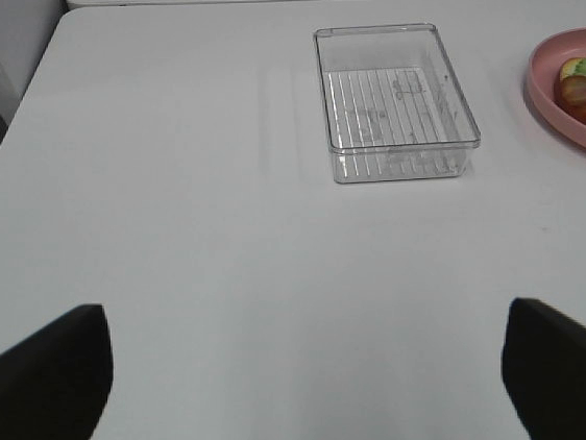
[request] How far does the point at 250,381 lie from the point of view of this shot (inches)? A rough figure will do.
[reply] The camera is 14 inches from the point at 250,381.
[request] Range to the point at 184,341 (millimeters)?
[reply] Approximately 386 millimeters.
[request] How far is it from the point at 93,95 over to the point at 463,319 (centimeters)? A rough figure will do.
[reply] Roughly 44 centimeters in a straight line.
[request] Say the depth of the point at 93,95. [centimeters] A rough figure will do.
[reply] 57 centimeters, roughly.
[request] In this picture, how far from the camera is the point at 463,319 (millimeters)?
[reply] Maybe 390 millimeters.
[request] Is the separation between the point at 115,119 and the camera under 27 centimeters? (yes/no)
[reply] no
